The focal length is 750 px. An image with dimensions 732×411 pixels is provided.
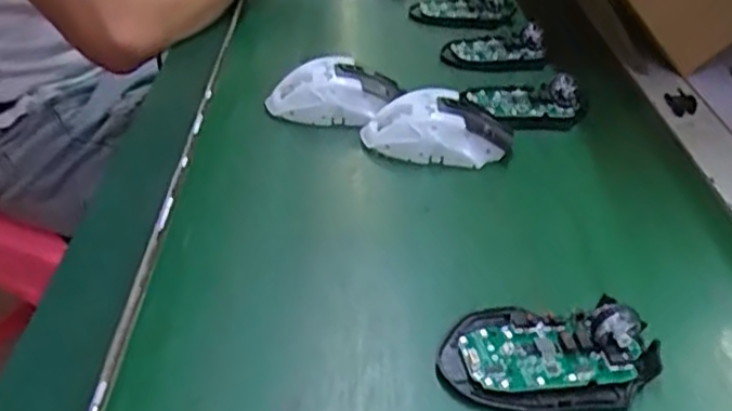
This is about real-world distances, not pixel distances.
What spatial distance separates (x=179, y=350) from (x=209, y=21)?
0.432 metres

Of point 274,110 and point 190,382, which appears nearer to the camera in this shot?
point 190,382

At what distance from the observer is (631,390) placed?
0.383 metres

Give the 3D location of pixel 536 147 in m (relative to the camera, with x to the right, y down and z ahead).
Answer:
(0.132, -0.045, 0.576)

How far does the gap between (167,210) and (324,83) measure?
0.173 m

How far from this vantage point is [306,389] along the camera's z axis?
375 mm

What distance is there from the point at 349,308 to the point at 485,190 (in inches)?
6.30

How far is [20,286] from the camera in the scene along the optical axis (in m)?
0.974

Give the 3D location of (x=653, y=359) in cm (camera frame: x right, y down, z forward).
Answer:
(15.4, 8.3, 39.9)

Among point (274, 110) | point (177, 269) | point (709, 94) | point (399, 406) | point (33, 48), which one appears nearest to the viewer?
point (399, 406)

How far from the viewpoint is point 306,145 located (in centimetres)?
59.2

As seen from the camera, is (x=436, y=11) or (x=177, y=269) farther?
(x=436, y=11)

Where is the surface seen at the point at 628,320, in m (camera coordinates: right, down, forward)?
(0.139, 0.061, 0.395)

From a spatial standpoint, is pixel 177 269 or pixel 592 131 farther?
pixel 592 131

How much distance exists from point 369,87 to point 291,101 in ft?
0.214

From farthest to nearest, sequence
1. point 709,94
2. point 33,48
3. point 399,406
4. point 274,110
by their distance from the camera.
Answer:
1. point 33,48
2. point 709,94
3. point 274,110
4. point 399,406

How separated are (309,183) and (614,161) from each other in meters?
0.235

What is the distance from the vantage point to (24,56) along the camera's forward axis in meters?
0.826

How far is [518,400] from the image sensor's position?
37.5 centimetres

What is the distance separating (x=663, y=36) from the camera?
712 millimetres

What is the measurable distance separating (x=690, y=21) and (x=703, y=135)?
15.4 centimetres

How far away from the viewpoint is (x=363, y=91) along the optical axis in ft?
1.966

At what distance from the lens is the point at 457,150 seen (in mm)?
560
